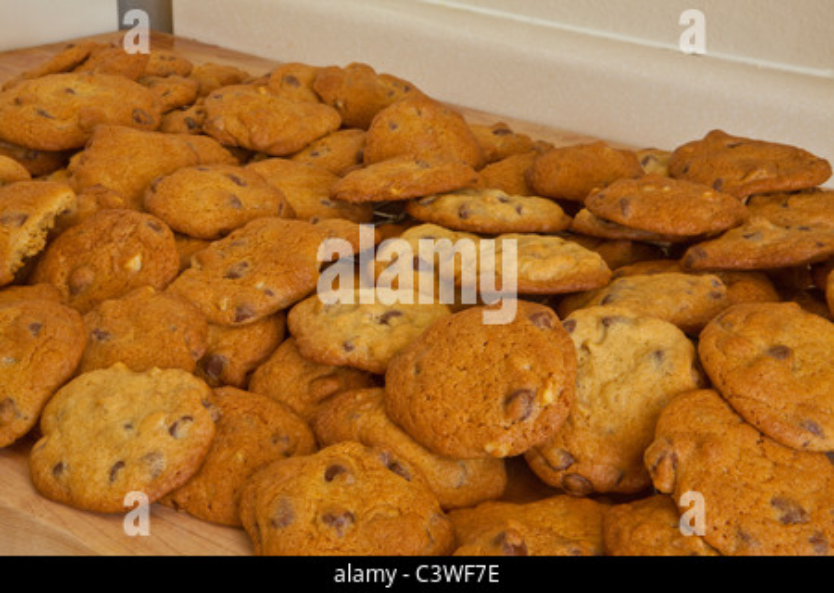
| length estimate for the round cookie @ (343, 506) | 3in |
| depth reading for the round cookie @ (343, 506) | 19in |
